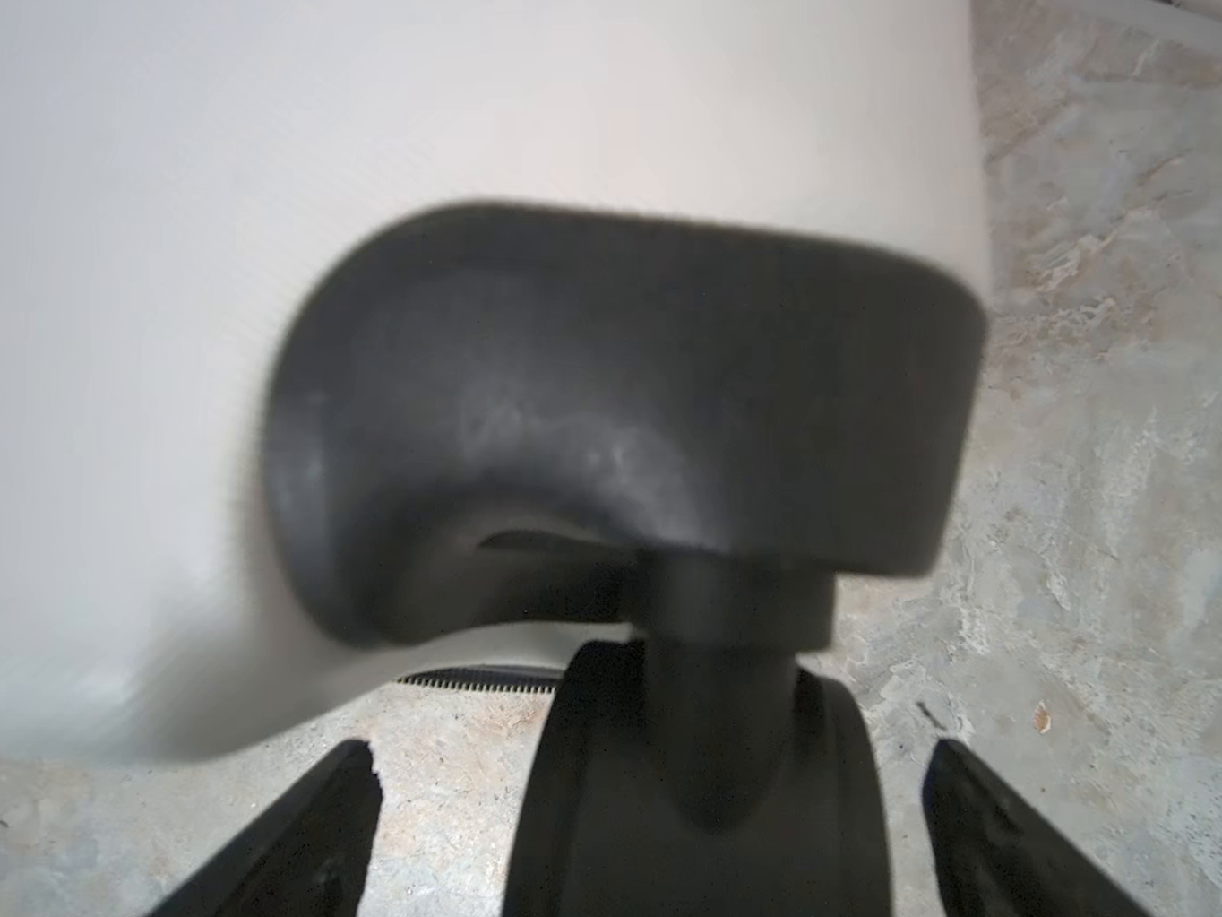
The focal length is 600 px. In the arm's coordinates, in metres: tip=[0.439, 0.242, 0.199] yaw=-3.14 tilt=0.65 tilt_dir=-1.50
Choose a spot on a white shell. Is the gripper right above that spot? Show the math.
White shell: at (458, 86)
Going straight down, the gripper lands at: (651, 626)
Gap right in the image ~ -0.015 m
Gap up in the image ~ 0.076 m
Image right, in the arm's axes = (cos(yaw), sin(yaw)) = (cos(-3.14), sin(-3.14)) = (-1.000, -0.002)
Image up, in the arm's axes = (-sin(yaw), cos(yaw)) = (0.002, -1.000)
Move = gap right * image right + gap up * image up = -0.015 * (-1.000, -0.002) + 0.076 * (0.002, -1.000) = (0.015, -0.076) m
New position = tip + move = (0.439, 0.242) + (0.015, -0.076) = (0.454, 0.166) m
Length of the move = sqrt(0.015**2 + (-0.076)**2) = 0.077 m
Lined up (within 0.02 m)? 0.077 >= 0.02, so no
